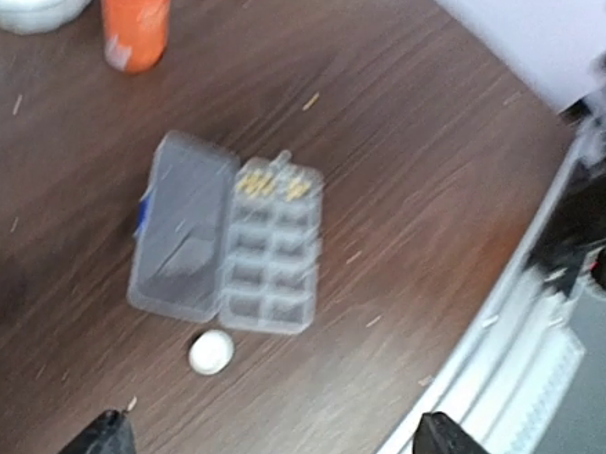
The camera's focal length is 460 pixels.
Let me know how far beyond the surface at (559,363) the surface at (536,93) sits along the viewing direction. Approx. 14.5 centimeters.
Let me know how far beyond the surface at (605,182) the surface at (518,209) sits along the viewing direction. Approx. 7.5 centimeters.
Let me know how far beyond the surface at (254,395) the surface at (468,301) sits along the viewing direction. Approx. 8.0 centimeters.
